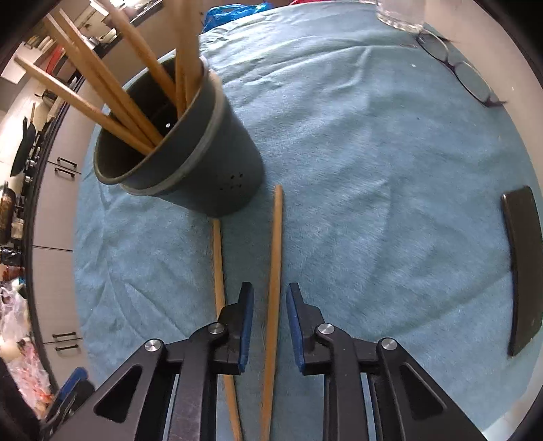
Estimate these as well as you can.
- Which is nearer to the camera, would you say: pixel column 384, row 253 or pixel column 239, row 213? Answer in JSON.
- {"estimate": "pixel column 384, row 253"}
- Distance of pixel column 246, row 93 from the lens in cm? Roughly is fine. Answer in JSON.
- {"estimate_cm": 18}
- What's the range from the camera to pixel column 440, row 281 in cm? Roughly is fine. Answer in JSON.
- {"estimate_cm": 11}
- How far apart, point to point, are pixel column 129, row 207 and pixel column 384, row 253 in cm? Roughly is fine. Answer in JSON.
- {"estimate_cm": 26}
- Tell me which of pixel column 148, row 115 and pixel column 358, row 161 sits nearer to the lens. Answer in JSON.
- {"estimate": "pixel column 148, row 115"}
- Is pixel column 129, row 207 less than 40 cm from the camera? Answer in JSON.
- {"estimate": true}
